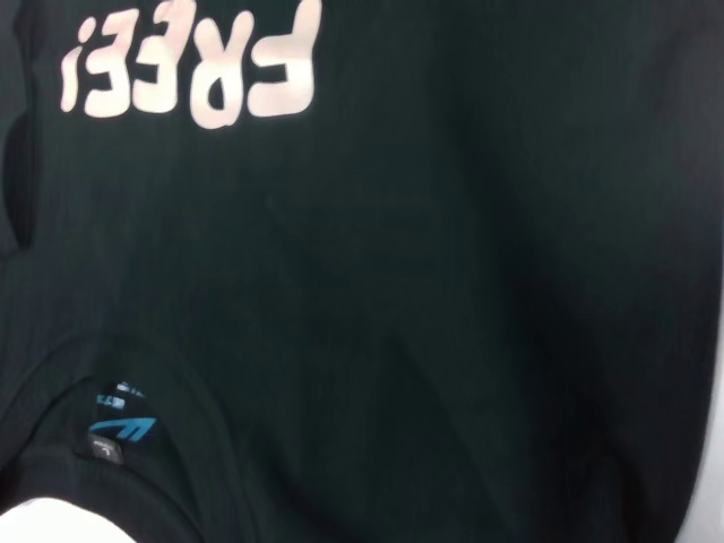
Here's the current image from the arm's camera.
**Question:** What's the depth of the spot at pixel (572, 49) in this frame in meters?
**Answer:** Roughly 0.210 m

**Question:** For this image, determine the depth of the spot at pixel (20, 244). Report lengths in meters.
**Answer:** Roughly 0.373 m

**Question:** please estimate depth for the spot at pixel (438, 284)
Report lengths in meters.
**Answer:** Roughly 0.227 m

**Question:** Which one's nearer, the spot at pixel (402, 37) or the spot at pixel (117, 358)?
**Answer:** The spot at pixel (402, 37)

